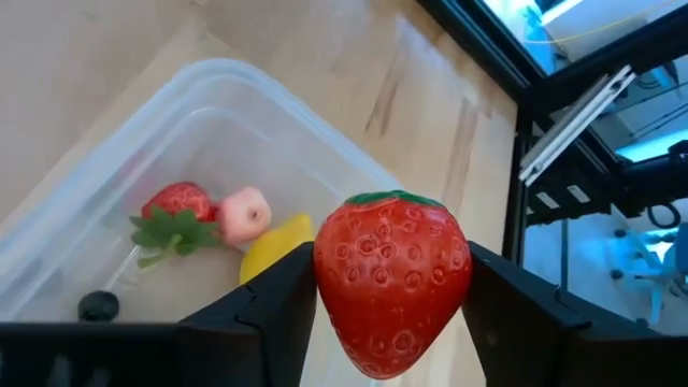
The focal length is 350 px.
From this photo, how wide is the pink round fruit at [245, 211]? Answer: 2.8 cm
Which is closer to where the photo was taken from, the dark berry at [99, 306] or the pink round fruit at [245, 211]? Answer: The dark berry
Given the smaller strawberry at [178, 202] and the red strawberry at [391, 276], return the one closer to the camera. Answer: The red strawberry
